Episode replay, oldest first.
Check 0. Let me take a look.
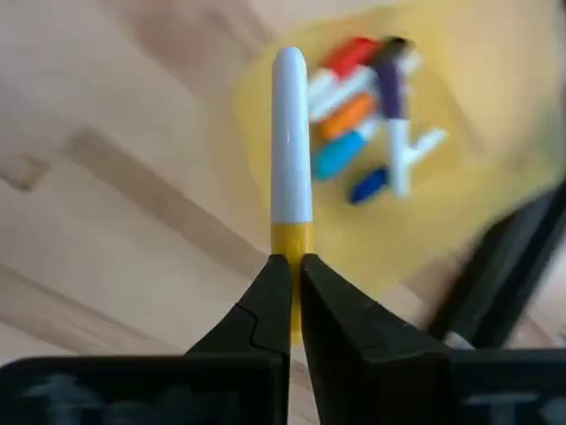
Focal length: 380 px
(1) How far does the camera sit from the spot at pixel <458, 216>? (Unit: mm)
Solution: 310 mm
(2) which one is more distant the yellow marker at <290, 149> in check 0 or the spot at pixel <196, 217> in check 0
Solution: The spot at pixel <196, 217> in check 0
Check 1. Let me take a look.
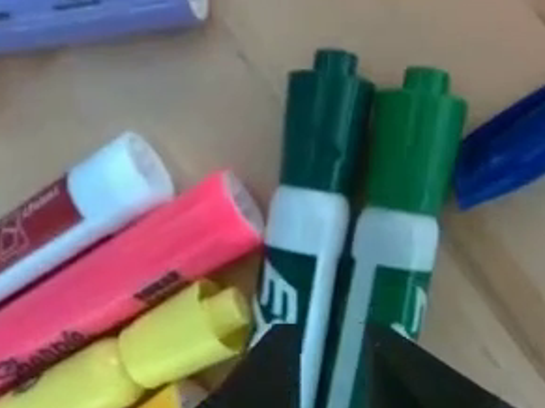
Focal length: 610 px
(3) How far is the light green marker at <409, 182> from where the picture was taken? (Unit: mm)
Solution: 119 mm
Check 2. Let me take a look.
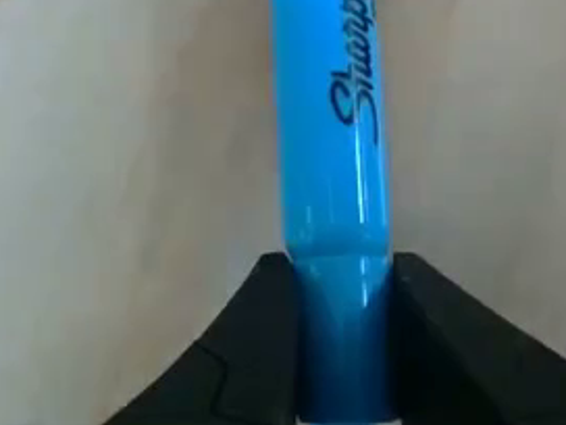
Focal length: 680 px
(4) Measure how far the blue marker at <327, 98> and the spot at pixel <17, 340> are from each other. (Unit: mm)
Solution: 71 mm
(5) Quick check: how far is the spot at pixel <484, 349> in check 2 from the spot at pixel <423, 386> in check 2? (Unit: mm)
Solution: 13 mm
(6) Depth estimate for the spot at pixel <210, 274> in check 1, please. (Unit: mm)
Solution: 133 mm
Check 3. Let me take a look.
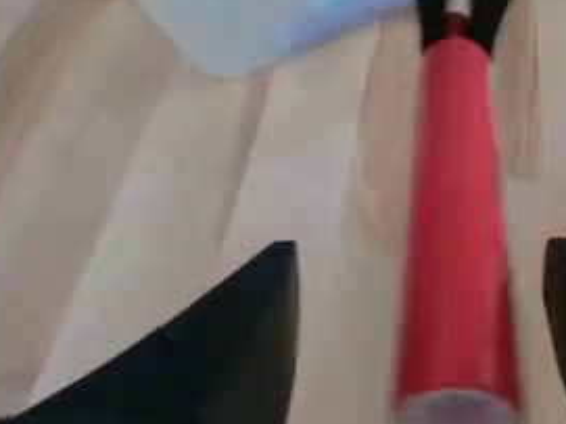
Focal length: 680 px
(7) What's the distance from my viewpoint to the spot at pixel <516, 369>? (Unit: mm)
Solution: 94 mm
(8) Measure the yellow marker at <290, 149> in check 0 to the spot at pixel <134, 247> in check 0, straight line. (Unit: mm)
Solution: 122 mm
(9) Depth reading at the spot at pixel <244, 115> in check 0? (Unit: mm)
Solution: 215 mm
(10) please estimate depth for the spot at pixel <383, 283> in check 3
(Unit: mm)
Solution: 263 mm
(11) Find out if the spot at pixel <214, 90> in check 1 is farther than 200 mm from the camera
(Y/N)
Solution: N
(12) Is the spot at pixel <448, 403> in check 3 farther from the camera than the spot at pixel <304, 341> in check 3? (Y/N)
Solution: N
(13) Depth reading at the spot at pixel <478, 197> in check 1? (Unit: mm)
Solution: 121 mm
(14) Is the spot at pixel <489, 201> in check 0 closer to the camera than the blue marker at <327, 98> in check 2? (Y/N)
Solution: N
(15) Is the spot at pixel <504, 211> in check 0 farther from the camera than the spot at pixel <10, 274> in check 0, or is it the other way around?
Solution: The spot at pixel <504, 211> in check 0
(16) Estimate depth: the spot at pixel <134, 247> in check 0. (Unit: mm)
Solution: 197 mm
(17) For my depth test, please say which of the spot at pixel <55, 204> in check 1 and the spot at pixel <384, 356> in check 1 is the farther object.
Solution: The spot at pixel <55, 204> in check 1
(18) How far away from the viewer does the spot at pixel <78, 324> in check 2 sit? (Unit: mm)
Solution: 121 mm
